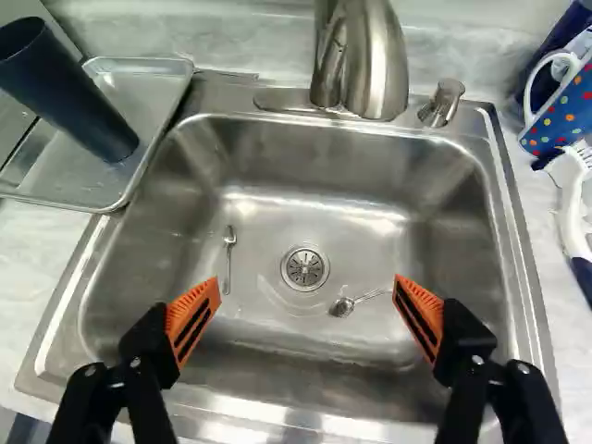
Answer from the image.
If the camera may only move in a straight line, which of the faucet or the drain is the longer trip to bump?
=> the drain
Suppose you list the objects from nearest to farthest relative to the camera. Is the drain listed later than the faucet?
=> yes
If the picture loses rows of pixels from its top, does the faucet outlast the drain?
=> no
